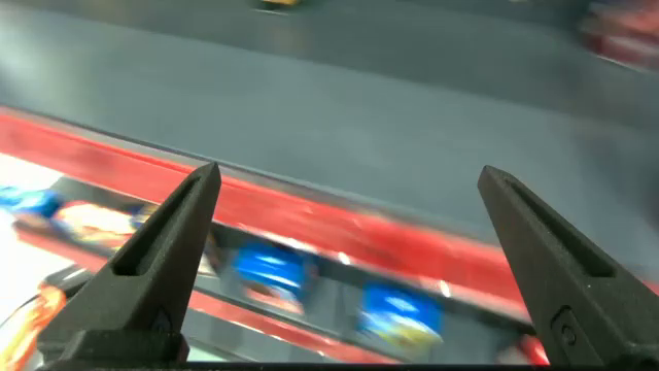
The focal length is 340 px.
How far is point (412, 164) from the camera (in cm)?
23.7
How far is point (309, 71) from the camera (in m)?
0.297
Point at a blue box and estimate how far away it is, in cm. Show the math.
Location: (402, 313)
Edge pixels: (362, 310), (440, 325)
Size in the image = √((440 − 362)² + (325 − 310)²) = 79 px
True size ≈ 9.7 cm
Distance = focal length × true size ÷ size in the image = 340 × 9.7 ÷ 79 = 41.7 cm
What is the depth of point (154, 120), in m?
0.262
